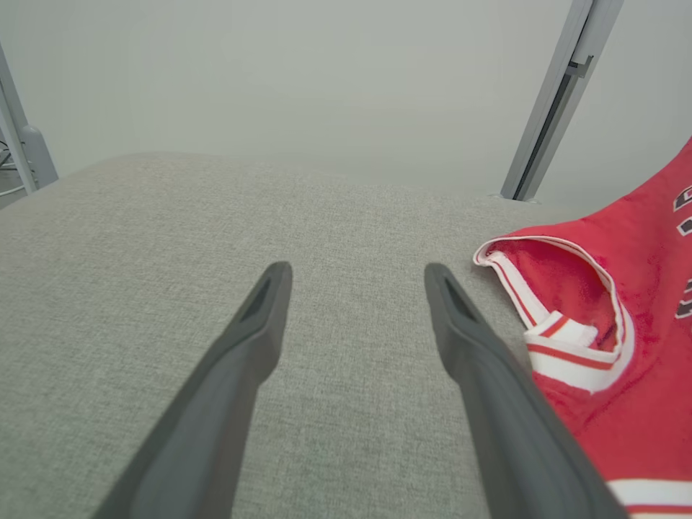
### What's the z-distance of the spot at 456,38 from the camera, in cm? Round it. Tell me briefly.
The spot at 456,38 appears at a camera distance of 53 centimeters.

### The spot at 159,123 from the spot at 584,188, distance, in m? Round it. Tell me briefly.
Measured in 3D, the distance from the spot at 159,123 to the spot at 584,188 is 0.84 meters.

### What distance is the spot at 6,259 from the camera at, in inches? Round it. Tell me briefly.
The depth of the spot at 6,259 is 10 inches.

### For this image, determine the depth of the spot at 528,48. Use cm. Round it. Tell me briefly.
Measured from the camera, the spot at 528,48 is 53 centimeters away.

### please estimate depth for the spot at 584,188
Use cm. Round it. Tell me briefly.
The depth of the spot at 584,188 is 65 centimeters.

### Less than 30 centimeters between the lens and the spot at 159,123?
No

